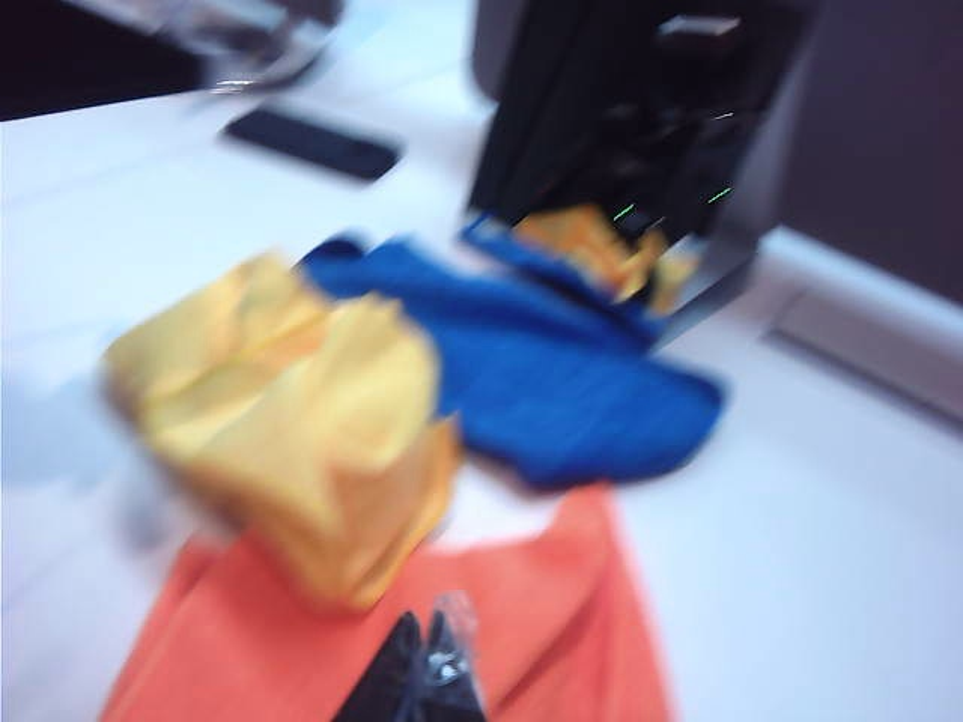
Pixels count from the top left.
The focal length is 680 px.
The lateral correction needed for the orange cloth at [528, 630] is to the right.
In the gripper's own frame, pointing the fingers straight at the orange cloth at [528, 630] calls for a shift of 0.9 inches right and 6.4 inches down.
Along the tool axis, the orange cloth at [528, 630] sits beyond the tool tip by 4.8 inches.
